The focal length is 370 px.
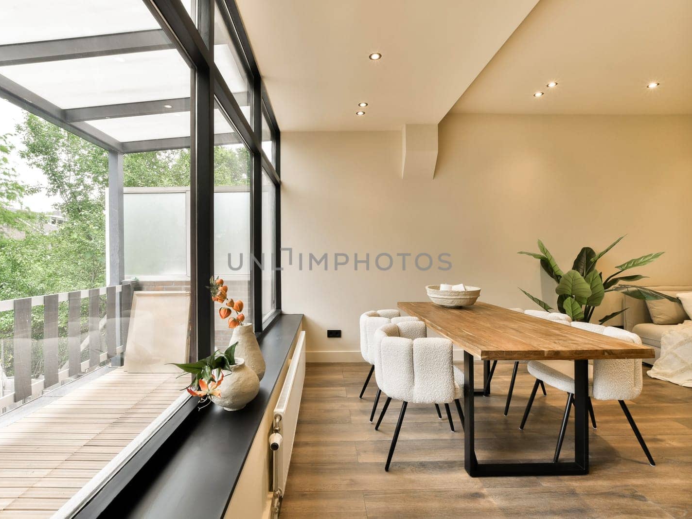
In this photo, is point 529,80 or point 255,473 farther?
point 529,80

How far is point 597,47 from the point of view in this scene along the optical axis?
2962 millimetres

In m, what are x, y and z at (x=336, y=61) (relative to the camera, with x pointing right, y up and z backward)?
(-0.07, 1.46, -2.71)

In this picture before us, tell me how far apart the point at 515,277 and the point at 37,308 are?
14.8 ft

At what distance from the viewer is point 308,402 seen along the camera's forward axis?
303 cm

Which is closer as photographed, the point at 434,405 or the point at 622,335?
the point at 622,335

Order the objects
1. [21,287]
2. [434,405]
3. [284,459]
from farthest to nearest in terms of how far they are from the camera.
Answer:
[434,405] → [284,459] → [21,287]

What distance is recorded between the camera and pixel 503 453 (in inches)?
87.4

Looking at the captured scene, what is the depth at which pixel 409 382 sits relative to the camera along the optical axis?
198 cm

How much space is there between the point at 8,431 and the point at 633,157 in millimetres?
5639

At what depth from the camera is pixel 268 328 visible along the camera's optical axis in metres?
3.26

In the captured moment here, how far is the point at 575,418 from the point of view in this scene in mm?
2002

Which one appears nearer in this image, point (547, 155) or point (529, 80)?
point (529, 80)

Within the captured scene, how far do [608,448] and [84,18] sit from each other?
3.15m

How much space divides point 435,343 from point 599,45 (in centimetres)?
280

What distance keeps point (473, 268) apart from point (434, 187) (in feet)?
3.49

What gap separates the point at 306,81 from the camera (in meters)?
3.04

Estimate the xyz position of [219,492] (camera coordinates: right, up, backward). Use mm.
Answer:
(-316, -580, -905)

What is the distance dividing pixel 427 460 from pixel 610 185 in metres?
4.00

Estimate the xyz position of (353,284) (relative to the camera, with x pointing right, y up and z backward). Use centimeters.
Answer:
(9, -30, -433)

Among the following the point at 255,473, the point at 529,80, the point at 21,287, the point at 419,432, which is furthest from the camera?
the point at 529,80

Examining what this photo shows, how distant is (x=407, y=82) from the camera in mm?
3032

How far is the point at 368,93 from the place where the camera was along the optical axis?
10.7ft
